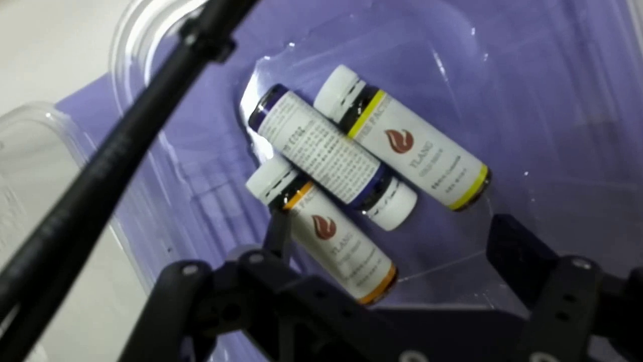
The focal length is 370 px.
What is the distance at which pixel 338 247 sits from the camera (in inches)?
6.15

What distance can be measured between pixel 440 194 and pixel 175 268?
10.5 cm

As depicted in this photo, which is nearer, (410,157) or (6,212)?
(410,157)

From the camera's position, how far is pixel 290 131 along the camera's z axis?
15.1 centimetres

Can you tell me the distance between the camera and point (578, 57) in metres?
0.160

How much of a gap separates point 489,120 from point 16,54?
0.764 feet

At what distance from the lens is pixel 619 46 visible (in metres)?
0.158

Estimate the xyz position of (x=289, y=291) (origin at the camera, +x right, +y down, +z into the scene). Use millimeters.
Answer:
(-8, 27, 92)

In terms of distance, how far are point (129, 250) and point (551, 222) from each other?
21.3cm

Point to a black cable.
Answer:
(116, 151)

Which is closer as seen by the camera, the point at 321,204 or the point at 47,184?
the point at 321,204

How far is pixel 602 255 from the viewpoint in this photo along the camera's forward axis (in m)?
0.174

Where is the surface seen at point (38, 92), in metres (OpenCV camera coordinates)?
(-0.145, -0.046, 0.187)

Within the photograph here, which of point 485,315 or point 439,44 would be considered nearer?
point 485,315

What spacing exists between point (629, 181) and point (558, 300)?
0.378 ft

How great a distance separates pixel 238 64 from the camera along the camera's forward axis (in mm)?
173

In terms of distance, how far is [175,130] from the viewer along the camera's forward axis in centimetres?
18.2

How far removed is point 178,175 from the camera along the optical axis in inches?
7.34
